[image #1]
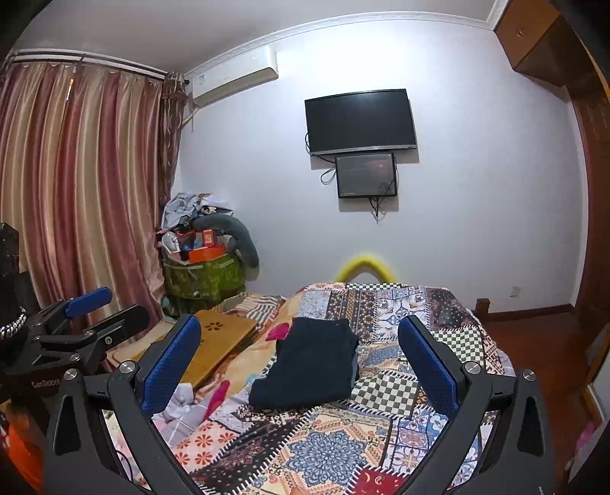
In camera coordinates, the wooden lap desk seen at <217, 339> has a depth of 0.8 m.
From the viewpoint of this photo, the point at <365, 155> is 1.4 m away.
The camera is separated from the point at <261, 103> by 1.6 m.
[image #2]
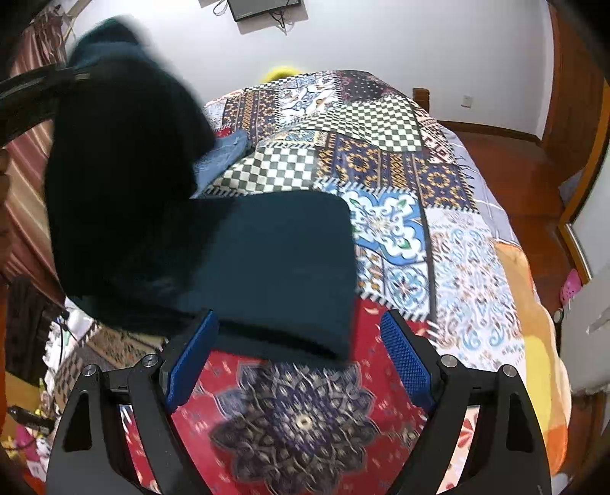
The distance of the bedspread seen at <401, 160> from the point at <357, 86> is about 0.3 m.
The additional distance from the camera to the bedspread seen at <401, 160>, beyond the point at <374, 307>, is 0.2 m.
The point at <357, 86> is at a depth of 0.5 m.
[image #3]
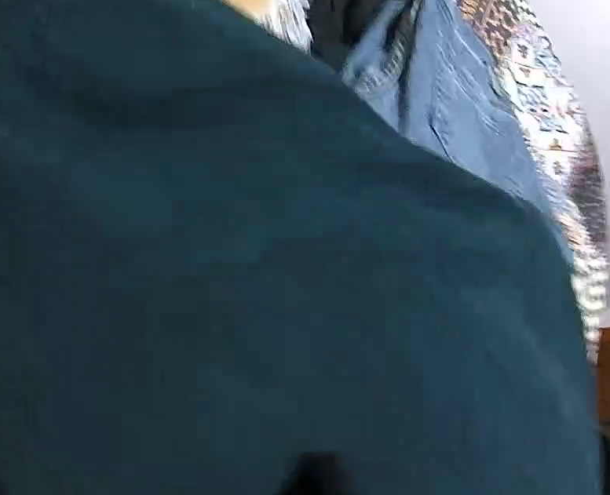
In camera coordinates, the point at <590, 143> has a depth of 0.7 m.
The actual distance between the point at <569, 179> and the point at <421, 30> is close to 0.5 m.
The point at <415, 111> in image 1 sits 1.3 m from the camera.
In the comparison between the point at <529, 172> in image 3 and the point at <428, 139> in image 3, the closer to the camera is the point at <428, 139> in image 3.
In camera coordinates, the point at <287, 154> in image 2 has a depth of 0.4 m.
